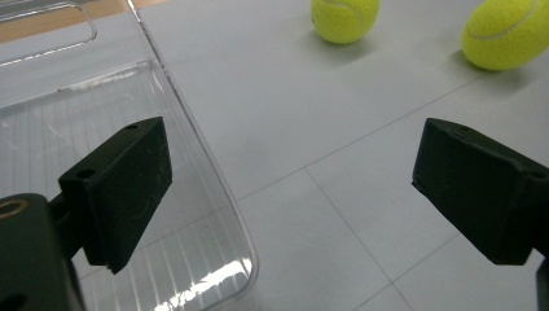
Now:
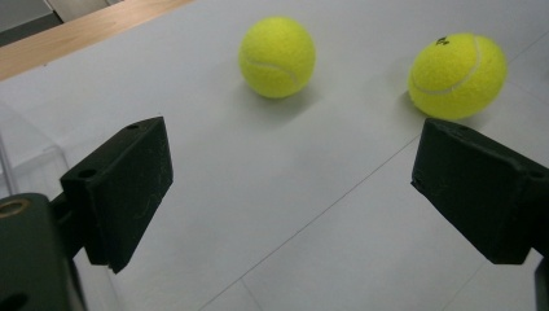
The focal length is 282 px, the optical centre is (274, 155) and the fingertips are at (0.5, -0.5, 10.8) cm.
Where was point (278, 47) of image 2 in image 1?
out of view
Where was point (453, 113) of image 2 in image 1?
[506, 58]
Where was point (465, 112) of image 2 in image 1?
[518, 57]
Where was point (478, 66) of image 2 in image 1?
[535, 10]
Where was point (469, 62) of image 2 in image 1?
[526, 7]
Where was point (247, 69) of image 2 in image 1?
[320, 9]
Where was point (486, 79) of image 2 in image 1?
[541, 22]
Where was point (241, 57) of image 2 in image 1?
[316, 0]
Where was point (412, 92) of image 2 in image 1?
[465, 43]
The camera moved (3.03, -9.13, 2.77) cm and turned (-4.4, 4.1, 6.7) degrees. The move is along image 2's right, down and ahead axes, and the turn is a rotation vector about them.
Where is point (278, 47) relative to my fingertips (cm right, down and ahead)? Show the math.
Match in image 1: out of view, so can't triangulate
Depth by eye ≈ 21.2 cm
Right of the camera = (x - centre x) × depth / focal length = (278 - 274) × 21.2 / 282 = 0.3 cm
Down from the camera = (y - centre y) × depth / focal length = (47 - 155) × 21.2 / 282 = -8.1 cm
From the fingertips = (right, down, depth) - fingertips = (0.3, -8.1, 21.2) - (0.5, -0.5, 10.8) = (-0.2, -7.6, 10.4) cm
Is that point where the fingertips would close? no
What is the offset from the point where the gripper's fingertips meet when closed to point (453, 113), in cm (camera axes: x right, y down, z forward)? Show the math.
Match in image 1: (506, 58)
Lens distortion: small
Without the rotation = (506, 58) rotated by (4.4, -4.1, -6.7) degrees = (467, 14)
Disparity in y = 14 - 113 = -99 px
Pixels from centre = 14 - 155 = -141 px
Depth = (focal length × move down - pixels from centre × move ahead) / disparity = (282 × (-9.13) - (-141) × 2.77) / (-99) = (-2574.66 - (-390.57)) / (-99) = -2184.09 / (-99) = 22.1 cm
Right of the camera = (x - centre x) × depth / focal length = (453 - 274) × 22.1 / 282 = 14.0 cm
Down from the camera = (y - centre y) × depth / focal length = (113 - 155) × 22.1 / 282 = -3.3 cm
From the fingertips = (right, down, depth) - fingertips = (14.0, -3.3, 22.1) - (0.5, -0.5, 10.8) = (13.5, -2.8, 11.3) cm
Is that point where the fingertips would close? no
